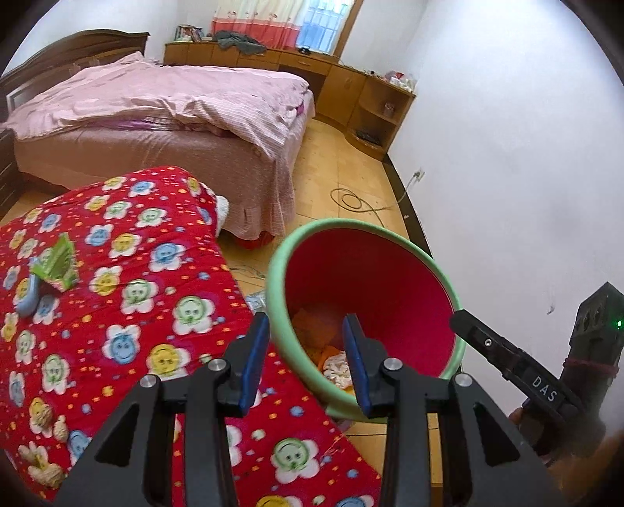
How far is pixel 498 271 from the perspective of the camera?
71.5 centimetres

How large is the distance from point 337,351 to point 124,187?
44.9cm

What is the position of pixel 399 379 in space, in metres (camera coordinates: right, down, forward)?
(0.030, 0.041, 0.069)

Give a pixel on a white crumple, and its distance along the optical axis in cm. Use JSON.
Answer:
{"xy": [337, 366], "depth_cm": 37.5}

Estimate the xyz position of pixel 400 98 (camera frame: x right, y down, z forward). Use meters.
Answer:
(0.917, -1.592, 1.886)

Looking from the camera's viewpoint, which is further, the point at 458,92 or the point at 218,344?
the point at 458,92

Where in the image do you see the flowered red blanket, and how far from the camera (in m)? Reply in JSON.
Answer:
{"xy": [129, 312], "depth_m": 0.168}

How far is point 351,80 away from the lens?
2.14 m

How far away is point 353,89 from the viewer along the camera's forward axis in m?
2.19

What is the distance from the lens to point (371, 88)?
6.553 ft

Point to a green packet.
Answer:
(57, 265)

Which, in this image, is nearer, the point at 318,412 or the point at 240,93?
the point at 318,412

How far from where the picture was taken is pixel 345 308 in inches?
16.86

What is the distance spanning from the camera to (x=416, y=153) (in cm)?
157.2

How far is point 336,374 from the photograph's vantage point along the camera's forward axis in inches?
14.26

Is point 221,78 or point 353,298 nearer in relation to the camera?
point 353,298

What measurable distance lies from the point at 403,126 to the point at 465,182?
122.5 centimetres

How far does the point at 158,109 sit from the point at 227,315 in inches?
32.79

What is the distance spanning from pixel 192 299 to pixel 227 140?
2.048ft

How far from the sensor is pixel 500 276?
2.291 feet
